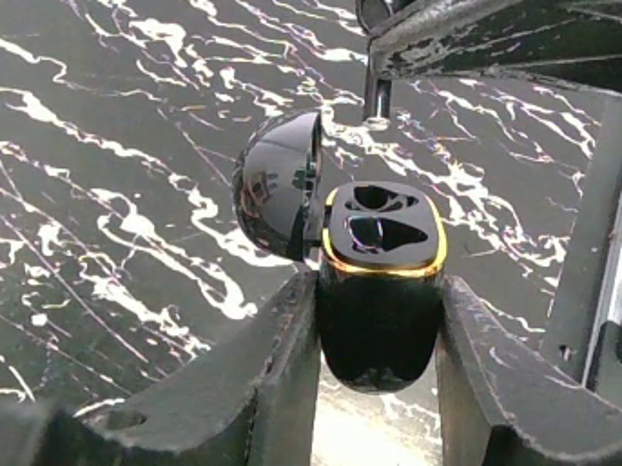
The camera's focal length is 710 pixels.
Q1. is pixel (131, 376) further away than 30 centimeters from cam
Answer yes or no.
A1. Yes

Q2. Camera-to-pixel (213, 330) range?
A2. Approximately 40.0 centimeters

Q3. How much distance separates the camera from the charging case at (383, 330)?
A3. Approximately 12.4 centimeters

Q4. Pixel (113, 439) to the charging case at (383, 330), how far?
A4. Approximately 8.5 centimeters

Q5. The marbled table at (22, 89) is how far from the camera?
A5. Approximately 47.3 centimeters

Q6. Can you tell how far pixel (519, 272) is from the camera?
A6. Approximately 48.7 centimeters

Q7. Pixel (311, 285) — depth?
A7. Approximately 13.6 centimeters

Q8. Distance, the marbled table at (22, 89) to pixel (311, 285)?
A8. Approximately 39.8 centimeters

